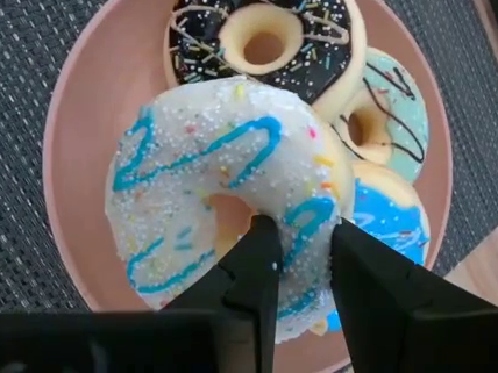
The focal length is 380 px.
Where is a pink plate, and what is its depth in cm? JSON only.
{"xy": [84, 106], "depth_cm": 14.2}
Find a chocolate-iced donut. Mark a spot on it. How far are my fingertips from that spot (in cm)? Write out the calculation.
Where the fingertips would meet: pixel (303, 230), depth ~ 10.9 cm
Chocolate-iced donut: pixel (264, 24), depth ~ 14.7 cm
Forward = object depth - fingertip depth = 14.7 - 10.9 = 3.8 cm
Right of the fingertips ~ -1.1 cm
Down from the fingertips ~ -7.4 cm
Straight-line distance = sqrt(forward**2 + right**2 + down**2) = sqrt(3.8**2 + (-1.1)**2 + (-7.4)**2) = 8.4 cm
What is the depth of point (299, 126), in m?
0.094
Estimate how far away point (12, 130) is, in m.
0.149
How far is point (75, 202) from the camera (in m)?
0.137
